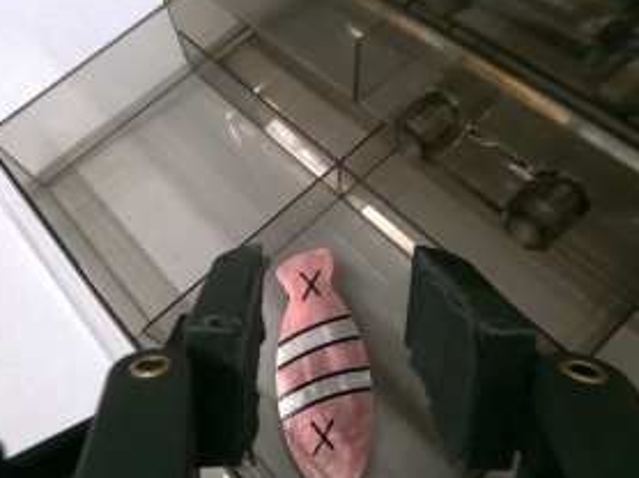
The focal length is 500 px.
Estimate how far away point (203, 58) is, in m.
0.174
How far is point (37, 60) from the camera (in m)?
0.189
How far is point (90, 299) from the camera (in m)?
0.142
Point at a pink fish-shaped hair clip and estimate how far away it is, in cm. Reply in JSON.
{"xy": [322, 357], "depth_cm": 10.6}
